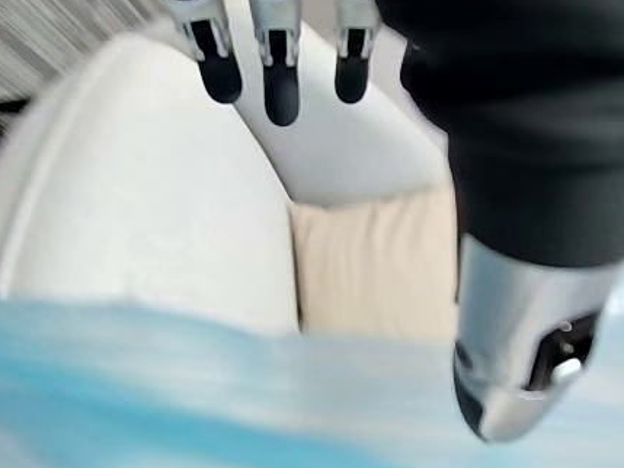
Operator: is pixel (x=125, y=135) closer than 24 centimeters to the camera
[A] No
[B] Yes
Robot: A
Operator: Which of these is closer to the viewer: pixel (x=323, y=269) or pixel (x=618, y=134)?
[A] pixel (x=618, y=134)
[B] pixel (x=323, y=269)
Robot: A
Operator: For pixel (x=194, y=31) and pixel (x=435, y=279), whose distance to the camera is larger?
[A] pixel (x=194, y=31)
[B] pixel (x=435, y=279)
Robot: B
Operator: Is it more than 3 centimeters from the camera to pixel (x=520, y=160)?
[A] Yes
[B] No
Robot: A
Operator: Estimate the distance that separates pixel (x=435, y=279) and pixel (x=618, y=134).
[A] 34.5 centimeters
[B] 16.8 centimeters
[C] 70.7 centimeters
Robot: C
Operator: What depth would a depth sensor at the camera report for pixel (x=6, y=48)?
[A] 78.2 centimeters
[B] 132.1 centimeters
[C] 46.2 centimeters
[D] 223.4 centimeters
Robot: A
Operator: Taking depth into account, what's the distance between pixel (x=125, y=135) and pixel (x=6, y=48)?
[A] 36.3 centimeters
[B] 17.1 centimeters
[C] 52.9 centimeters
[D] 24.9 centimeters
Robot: C
